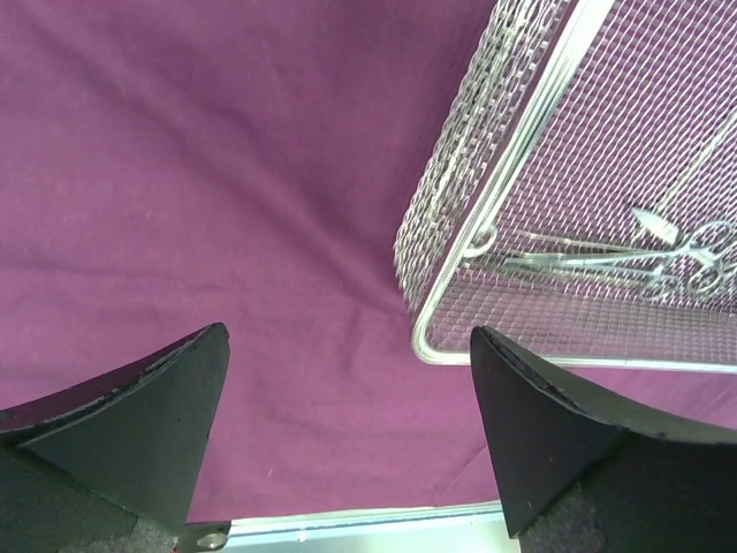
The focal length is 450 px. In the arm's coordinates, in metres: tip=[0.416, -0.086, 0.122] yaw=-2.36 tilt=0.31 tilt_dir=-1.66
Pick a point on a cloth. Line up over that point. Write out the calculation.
Cloth: at (213, 160)
Where the gripper would land: (310, 188)
Offset right in the image: about -0.044 m
Offset up in the image: about 0.020 m
Image right, in the arm's axes = (cos(yaw), sin(yaw)) = (cos(-2.36), sin(-2.36)) = (-0.710, -0.704)
Image up, in the arm's axes = (-sin(yaw), cos(yaw)) = (0.704, -0.710)
Move = offset right * image right + offset up * image up = -0.044 * (-0.710, -0.704) + 0.020 * (0.704, -0.710) = (0.045, 0.017) m
New position = tip + move = (0.416, -0.086) + (0.045, 0.017) = (0.461, -0.069) m
Distance to move = sqrt(0.045^2 + 0.017^2) = 0.048 m
Already lined up (within 0.02 m)? 0.048 >= 0.02, so no
